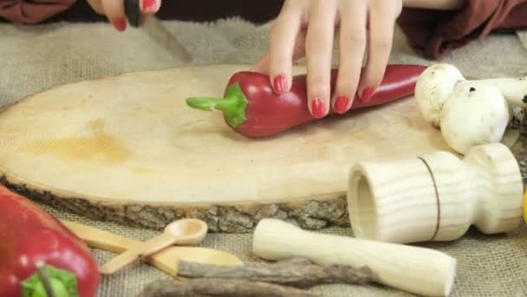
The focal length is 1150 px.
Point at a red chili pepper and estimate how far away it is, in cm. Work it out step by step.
Location: (292, 104)
Opposite edges: (190, 106), (415, 82)
Span in the image = √((415 − 190)² + (106 − 82)²) = 226 px
Actual span ≈ 16.9 cm
Distance from the camera = focal length × actual span / span in the image = 1150 × 16.9 / 226 = 86.0 cm
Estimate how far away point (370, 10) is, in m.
0.884
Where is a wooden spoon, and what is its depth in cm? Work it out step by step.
Location: (157, 259)
Opposite edges: (61, 221), (242, 264)
Span in the image = √((242 − 61)² + (264 − 221)²) = 186 px
Actual span ≈ 12.0 cm
Distance from the camera = focal length × actual span / span in the image = 1150 × 12.0 / 186 = 74.2 cm
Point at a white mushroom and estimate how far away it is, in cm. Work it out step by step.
Location: (446, 83)
Opposite edges: (415, 91), (526, 88)
Span in the image = √((526 − 415)² + (91 − 88)²) = 111 px
Actual span ≈ 8.3 cm
Distance from the camera = focal length × actual span / span in the image = 1150 × 8.3 / 111 = 86.0 cm
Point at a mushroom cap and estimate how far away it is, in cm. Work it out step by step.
Location: (474, 115)
Opposite edges: (448, 144), (498, 89)
Span in the image = √((498 − 448)² + (144 − 89)²) = 74 px
Actual span ≈ 5.4 cm
Distance from the camera = focal length × actual span / span in the image = 1150 × 5.4 / 74 = 83.9 cm
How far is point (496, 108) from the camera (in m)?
0.827
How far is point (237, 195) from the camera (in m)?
0.779
